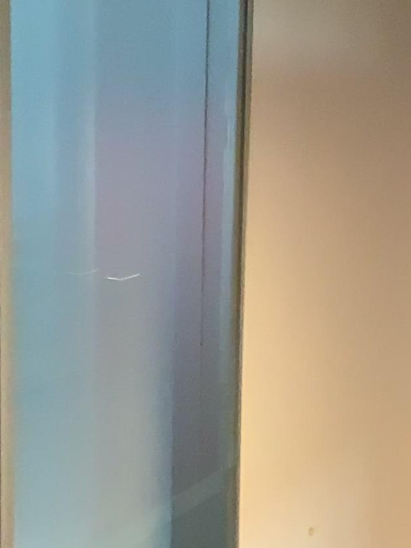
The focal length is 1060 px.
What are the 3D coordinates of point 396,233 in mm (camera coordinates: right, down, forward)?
(325, -69, 1837)

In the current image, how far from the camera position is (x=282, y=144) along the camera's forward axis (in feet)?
4.60

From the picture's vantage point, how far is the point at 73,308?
1539 millimetres

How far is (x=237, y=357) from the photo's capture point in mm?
1340

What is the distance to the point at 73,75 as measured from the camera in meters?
1.47

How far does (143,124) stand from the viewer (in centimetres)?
140

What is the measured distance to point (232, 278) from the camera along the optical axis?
1.32m

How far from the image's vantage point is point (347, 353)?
1.67 m

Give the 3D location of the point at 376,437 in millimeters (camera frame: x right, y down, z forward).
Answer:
(289, 277, 1836)

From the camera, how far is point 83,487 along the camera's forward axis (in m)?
1.57

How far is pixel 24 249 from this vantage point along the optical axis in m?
1.52
